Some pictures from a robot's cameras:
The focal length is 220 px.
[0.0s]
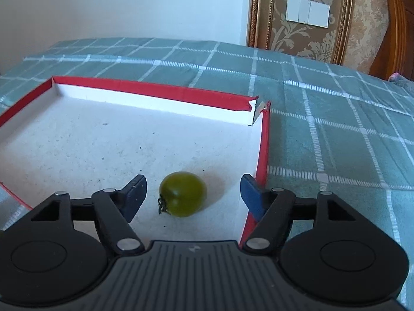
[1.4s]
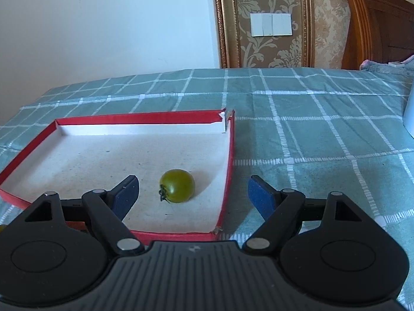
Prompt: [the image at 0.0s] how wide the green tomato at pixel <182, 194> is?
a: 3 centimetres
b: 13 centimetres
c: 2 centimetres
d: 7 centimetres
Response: a: 3 centimetres

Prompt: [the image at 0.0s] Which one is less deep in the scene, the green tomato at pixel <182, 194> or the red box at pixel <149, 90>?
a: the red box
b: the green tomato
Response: b: the green tomato

